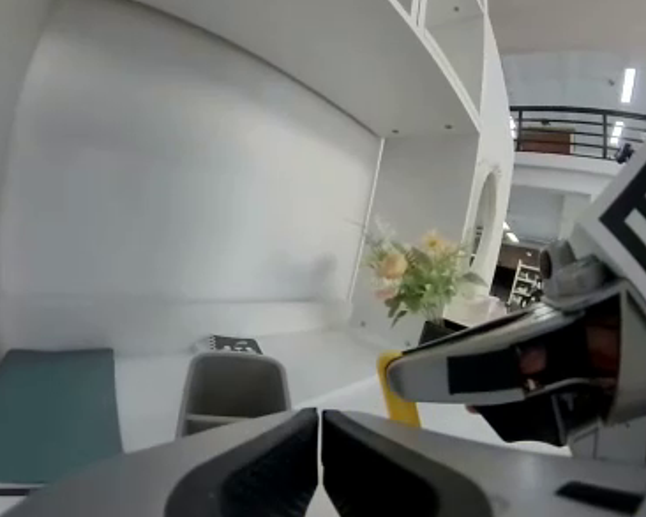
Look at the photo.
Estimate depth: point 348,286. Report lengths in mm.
685 mm

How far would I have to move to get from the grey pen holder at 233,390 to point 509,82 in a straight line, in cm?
606.2 cm

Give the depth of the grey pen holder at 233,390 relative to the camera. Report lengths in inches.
9.5 in

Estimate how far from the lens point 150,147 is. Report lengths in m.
0.327 m

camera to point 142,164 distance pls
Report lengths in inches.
12.7 in

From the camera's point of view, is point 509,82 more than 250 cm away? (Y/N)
Y

